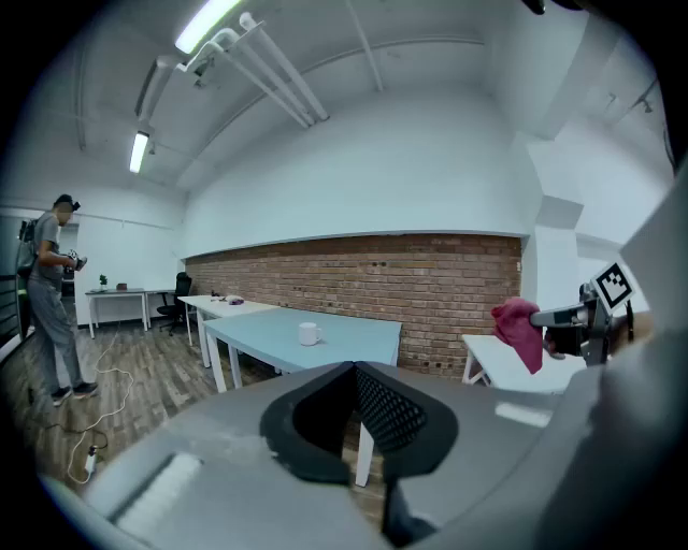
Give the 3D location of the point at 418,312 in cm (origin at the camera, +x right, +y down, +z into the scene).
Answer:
(50.8, 23.3, 111.0)

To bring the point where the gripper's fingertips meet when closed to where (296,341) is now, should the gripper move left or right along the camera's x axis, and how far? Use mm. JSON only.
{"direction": "left", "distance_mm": 266}

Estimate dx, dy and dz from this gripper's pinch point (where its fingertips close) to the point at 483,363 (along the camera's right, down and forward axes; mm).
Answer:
(539, 288, 394)

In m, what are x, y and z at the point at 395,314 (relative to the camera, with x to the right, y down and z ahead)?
(0.349, 0.257, 1.176)

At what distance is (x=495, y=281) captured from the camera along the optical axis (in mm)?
902

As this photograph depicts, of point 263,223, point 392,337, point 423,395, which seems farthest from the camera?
point 263,223

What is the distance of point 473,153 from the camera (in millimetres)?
817

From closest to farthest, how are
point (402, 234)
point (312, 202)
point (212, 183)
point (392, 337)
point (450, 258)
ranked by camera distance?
point (392, 337) < point (450, 258) < point (402, 234) < point (312, 202) < point (212, 183)

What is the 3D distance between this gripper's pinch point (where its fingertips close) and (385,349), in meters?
0.656

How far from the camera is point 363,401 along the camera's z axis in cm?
9.2

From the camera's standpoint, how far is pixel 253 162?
5.560ft

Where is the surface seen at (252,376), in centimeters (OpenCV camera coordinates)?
(-101.0, 101.7, 141.4)

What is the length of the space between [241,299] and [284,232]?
906 millimetres

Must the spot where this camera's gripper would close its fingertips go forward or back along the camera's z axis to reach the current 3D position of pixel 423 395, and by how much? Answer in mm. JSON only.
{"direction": "back", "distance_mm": 50}

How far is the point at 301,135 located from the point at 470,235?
75.13 inches

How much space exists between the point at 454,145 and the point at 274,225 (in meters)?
1.686

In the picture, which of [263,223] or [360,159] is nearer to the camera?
[360,159]

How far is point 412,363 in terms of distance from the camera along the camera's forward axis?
1.112 metres

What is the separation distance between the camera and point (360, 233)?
1.167 meters

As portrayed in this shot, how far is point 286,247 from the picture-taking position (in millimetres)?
1579

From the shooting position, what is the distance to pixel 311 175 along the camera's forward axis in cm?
132.2

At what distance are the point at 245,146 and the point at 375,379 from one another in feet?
10.352

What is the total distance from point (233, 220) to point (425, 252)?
2.223 meters

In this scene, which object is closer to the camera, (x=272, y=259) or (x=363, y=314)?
(x=363, y=314)

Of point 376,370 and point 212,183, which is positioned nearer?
point 376,370

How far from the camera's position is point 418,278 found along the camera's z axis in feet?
3.658

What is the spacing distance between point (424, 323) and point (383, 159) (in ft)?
4.206
